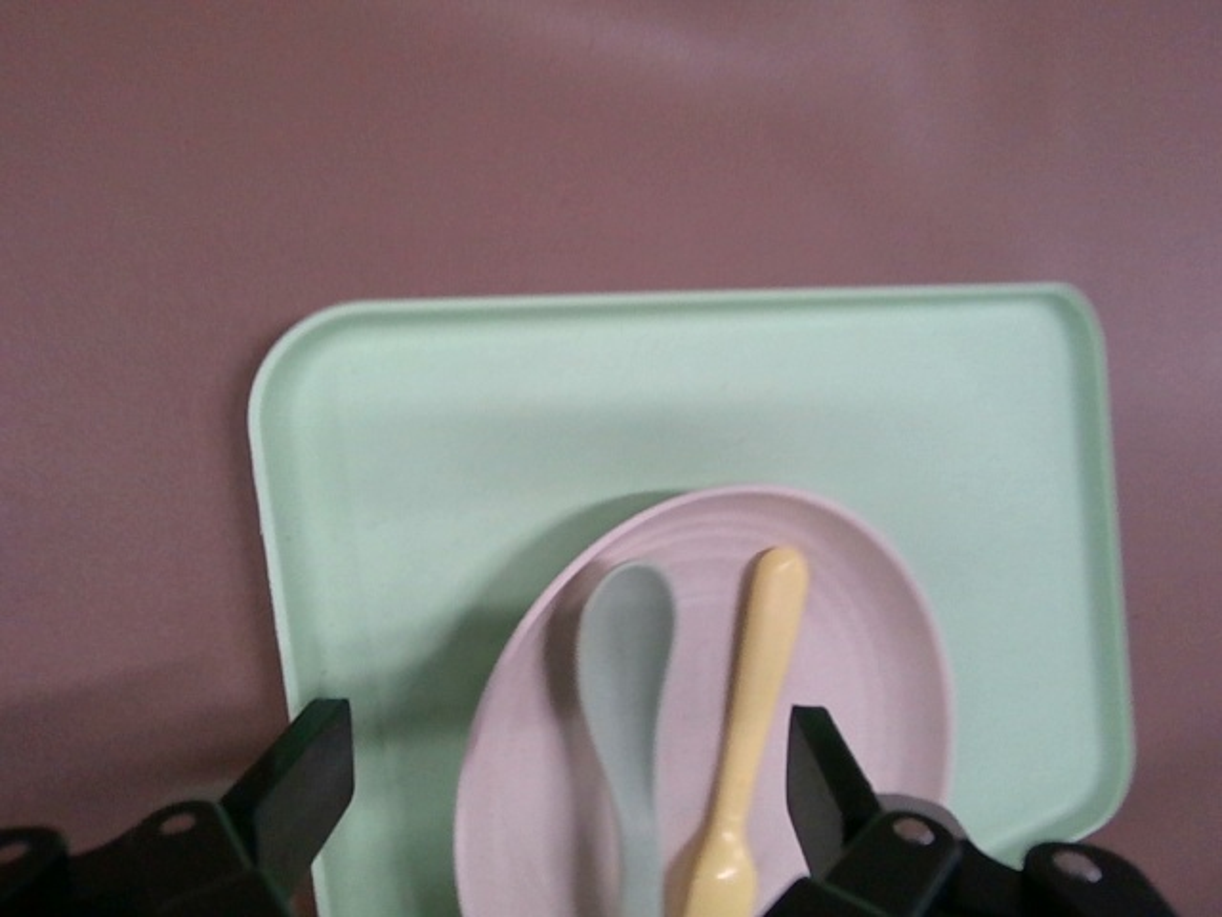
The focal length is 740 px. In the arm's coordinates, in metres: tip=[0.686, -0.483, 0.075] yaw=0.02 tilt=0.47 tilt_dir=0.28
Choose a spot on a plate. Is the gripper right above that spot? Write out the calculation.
Plate: at (707, 726)
Spot straight below the gripper: (493, 685)
Offset right in the picture ≈ 0.078 m
Offset up in the picture ≈ -0.026 m
Picture right, in the arm's axes = (cos(yaw), sin(yaw)) = (cos(0.02), sin(0.02)) = (1.000, 0.020)
Picture up, in the arm's axes = (-sin(yaw), cos(yaw)) = (-0.020, 1.000)
Move = offset right * picture right + offset up * picture up = 0.078 * (1.000, 0.020) + (-0.026) * (-0.020, 1.000) = (0.079, -0.024) m
Goal = tip + move = (0.686, -0.483) + (0.079, -0.024) = (0.765, -0.507) m
Length of the move = sqrt(0.079^2 + (-0.024)^2) = 0.083 m
Lined up (within 0.02 m)? 0.083 >= 0.02, so no
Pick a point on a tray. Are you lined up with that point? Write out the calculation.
Tray: at (421, 440)
Spot straight below the gripper: (493, 685)
Offset right in the picture ≈ -0.017 m
Offset up in the picture ≈ 0.073 m
Picture right, in the arm's axes = (cos(yaw), sin(yaw)) = (cos(0.02), sin(0.02)) = (1.000, 0.020)
Picture up, in the arm's axes = (-sin(yaw), cos(yaw)) = (-0.020, 1.000)
Move = offset right * picture right + offset up * picture up = -0.017 * (1.000, 0.020) + 0.073 * (-0.020, 1.000) = (-0.018, 0.073) m
Goal = tip + move = (0.686, -0.483) + (-0.018, 0.073) = (0.668, -0.410) m
Length of the move = sqrt((-0.018)^2 + 0.073^2) = 0.075 m
Lined up (within 0.02 m)? 0.075 >= 0.02, so no
